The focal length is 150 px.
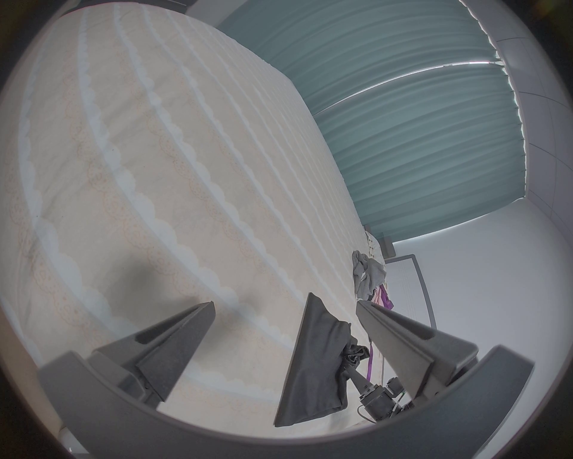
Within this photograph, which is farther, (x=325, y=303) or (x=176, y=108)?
(x=325, y=303)

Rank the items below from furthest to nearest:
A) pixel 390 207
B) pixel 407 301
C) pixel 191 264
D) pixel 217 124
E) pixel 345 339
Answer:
pixel 390 207 > pixel 407 301 > pixel 345 339 > pixel 217 124 > pixel 191 264

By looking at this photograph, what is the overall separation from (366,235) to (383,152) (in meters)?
0.825

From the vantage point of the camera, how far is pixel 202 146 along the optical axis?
0.163 m

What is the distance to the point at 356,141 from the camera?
1280 mm

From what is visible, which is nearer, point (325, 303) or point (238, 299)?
point (238, 299)

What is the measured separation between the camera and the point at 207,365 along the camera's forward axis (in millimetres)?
102

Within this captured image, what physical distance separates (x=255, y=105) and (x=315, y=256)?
376mm

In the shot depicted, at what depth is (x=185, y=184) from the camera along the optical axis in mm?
138

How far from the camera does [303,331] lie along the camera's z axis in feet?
0.726

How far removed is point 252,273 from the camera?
0.597ft

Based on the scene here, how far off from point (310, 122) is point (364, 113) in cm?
73.9

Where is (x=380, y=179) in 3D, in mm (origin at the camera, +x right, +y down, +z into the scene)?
(974, -515, 1394)

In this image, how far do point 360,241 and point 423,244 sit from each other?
1149mm

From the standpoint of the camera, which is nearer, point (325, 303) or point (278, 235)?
point (278, 235)

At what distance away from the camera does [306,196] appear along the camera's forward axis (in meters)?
0.387

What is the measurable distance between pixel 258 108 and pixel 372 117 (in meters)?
1.370

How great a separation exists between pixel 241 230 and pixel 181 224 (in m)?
0.073

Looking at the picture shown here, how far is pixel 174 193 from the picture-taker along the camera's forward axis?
12.6 centimetres

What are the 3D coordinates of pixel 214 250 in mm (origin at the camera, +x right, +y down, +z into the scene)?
(-73, 21, 149)

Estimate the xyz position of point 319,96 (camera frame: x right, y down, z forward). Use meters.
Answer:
(0.308, -1.229, 1.139)

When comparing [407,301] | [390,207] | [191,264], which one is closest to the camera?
[191,264]

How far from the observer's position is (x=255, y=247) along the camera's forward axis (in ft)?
0.648
